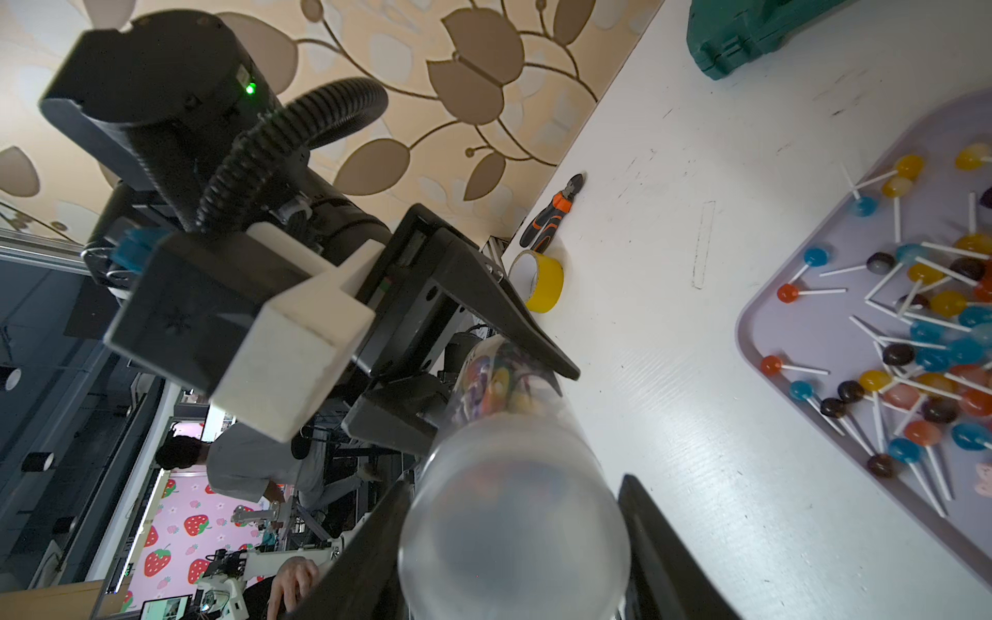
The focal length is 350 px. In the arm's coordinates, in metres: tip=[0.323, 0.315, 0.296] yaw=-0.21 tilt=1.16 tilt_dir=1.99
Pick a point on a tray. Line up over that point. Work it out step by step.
Tray: at (804, 330)
Spot straight below the gripper: (826, 471)
Error right in the image ≈ 0.012 m (measured in the arm's xy plane; from this camera angle, the point appears left of the landing spot)
Error up in the image ≈ 0.096 m
Image right, in the arm's axes = (cos(yaw), sin(yaw)) = (cos(-0.21), sin(-0.21)) = (0.978, -0.208)
Image up, in the arm's axes = (-sin(yaw), cos(yaw)) = (0.208, 0.978)
Move = error right · image right + error up · image up = 0.012 · (0.978, -0.208) + 0.096 · (0.208, 0.978) = (0.032, 0.091) m
Target = tip + move = (0.323, 0.315) + (0.032, 0.091) = (0.355, 0.406) m
Distance to move = √(0.032² + 0.091²) = 0.096 m
Already lined up (within 0.02 m)? 0.096 ≥ 0.02, so no
